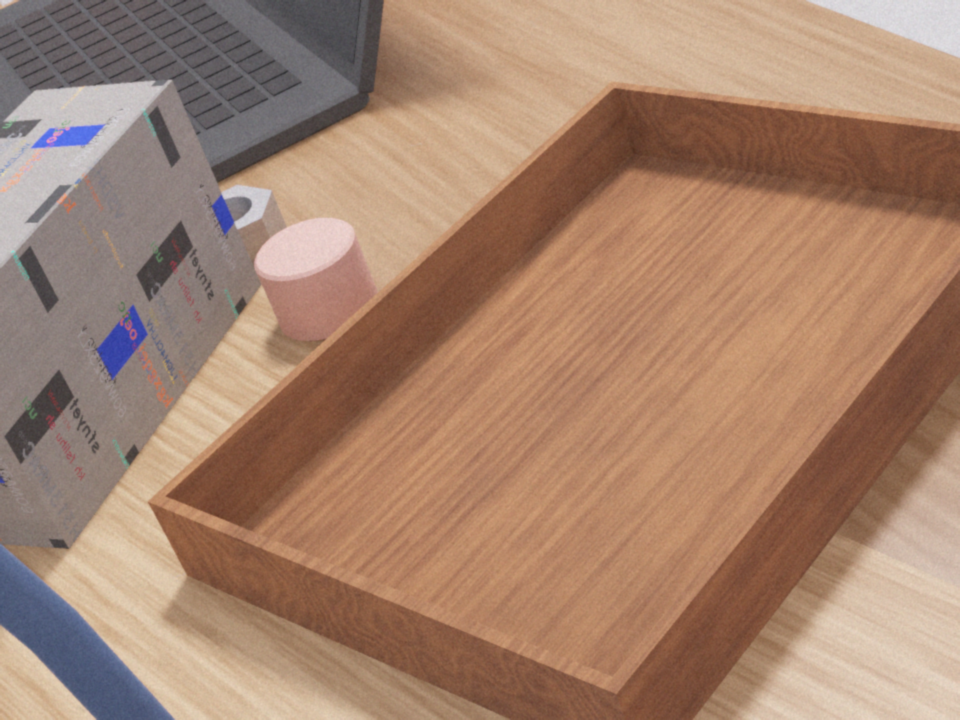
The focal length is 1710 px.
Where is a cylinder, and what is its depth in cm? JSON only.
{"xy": [314, 277], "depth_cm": 66.7}
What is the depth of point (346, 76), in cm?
84.4
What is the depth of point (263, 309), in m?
0.717
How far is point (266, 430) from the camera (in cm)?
60.0
